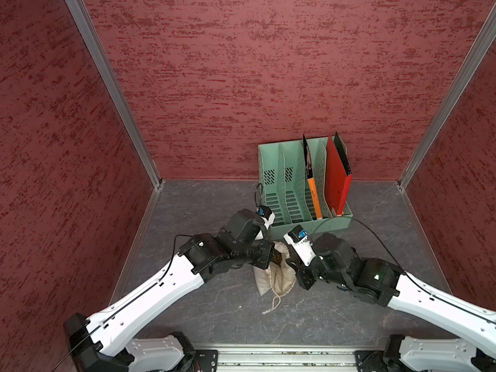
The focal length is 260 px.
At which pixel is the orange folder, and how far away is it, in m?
(306, 151), 0.907 m
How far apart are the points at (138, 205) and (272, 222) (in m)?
0.728
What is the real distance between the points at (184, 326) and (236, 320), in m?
0.166
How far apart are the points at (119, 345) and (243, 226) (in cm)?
27.8
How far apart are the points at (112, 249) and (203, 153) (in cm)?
52.5
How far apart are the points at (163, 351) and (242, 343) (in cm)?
28.8
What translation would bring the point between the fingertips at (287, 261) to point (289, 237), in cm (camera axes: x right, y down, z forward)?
-0.1, -7.7, -9.3
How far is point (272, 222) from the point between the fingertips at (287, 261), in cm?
13.1
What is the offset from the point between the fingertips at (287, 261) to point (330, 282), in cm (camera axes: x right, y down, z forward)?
8.6, 1.5, -13.9
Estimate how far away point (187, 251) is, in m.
0.480
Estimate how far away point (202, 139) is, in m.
1.096
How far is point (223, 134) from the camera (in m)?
1.069
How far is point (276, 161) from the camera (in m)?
1.050
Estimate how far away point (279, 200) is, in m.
1.151
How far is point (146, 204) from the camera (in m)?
1.204
